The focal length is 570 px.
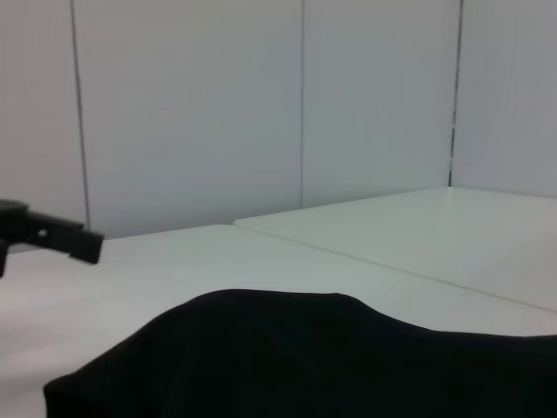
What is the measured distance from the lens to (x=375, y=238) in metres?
0.79

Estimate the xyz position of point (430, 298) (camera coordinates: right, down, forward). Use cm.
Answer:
(14.3, 8.4, 53.8)

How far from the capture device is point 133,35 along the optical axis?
0.80 meters

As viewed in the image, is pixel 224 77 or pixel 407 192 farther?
pixel 407 192

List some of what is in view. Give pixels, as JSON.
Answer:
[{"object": "shirt", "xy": [338, 371]}]

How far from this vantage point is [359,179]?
1.11 metres

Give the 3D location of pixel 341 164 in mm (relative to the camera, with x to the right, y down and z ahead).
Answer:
(119, -84, 1080)

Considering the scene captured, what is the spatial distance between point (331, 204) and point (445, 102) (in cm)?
35.6

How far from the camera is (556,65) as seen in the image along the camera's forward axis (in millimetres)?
1058

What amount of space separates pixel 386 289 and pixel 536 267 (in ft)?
0.63

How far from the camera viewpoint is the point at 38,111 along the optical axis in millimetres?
741

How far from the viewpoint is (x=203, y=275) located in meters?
0.62

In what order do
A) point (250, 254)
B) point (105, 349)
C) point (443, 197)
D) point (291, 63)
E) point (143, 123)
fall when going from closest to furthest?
point (105, 349) < point (250, 254) < point (143, 123) < point (291, 63) < point (443, 197)

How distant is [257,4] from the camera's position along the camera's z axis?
90.2 cm

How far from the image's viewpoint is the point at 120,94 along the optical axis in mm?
801

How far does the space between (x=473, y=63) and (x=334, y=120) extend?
0.35m

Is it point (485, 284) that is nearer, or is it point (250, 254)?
point (485, 284)

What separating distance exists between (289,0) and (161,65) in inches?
9.91
